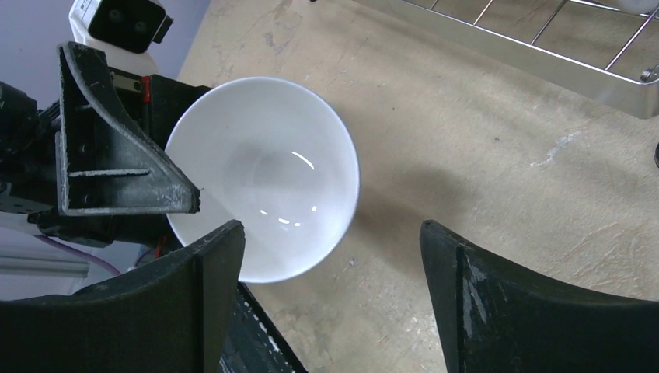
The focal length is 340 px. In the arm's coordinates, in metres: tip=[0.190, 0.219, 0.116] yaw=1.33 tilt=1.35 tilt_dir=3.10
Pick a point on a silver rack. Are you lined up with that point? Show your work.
Silver rack: at (630, 95)
Spot straight below the gripper: (442, 258)
Gap right in the picture ≈ 0.110 m
Gap up in the picture ≈ 0.037 m
Picture right, in the arm's axes = (cos(yaw), sin(yaw)) = (cos(1.33), sin(1.33)) = (0.238, 0.971)
Picture up, in the arm's axes = (-sin(yaw), cos(yaw)) = (-0.971, 0.238)
Move = gap right · picture right + gap up · picture up = 0.110 · (0.238, 0.971) + 0.037 · (-0.971, 0.238) = (-0.010, 0.116) m
Target = tip + move = (0.190, 0.219) + (-0.010, 0.116) = (0.180, 0.335) m
Length of the move = √((-0.010)² + 0.116²) = 0.116 m
Lined up (within 0.02 m)? 0.116 ≥ 0.02, so no
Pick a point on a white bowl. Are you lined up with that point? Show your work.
White bowl: at (262, 147)
Spot straight below the gripper: (442, 258)
Gap right in the picture ≈ -0.068 m
Gap up in the picture ≈ 0.068 m
Picture right, in the arm's axes = (cos(yaw), sin(yaw)) = (cos(1.33), sin(1.33)) = (0.238, 0.971)
Picture up, in the arm's axes = (-sin(yaw), cos(yaw)) = (-0.971, 0.238)
Move = gap right · picture right + gap up · picture up = -0.068 · (0.238, 0.971) + 0.068 · (-0.971, 0.238) = (-0.082, -0.050) m
Target = tip + move = (0.190, 0.219) + (-0.082, -0.050) = (0.108, 0.169) m
Length of the move = √((-0.082)² + (-0.050)²) = 0.096 m
Lined up (within 0.02 m)? 0.096 ≥ 0.02, so no
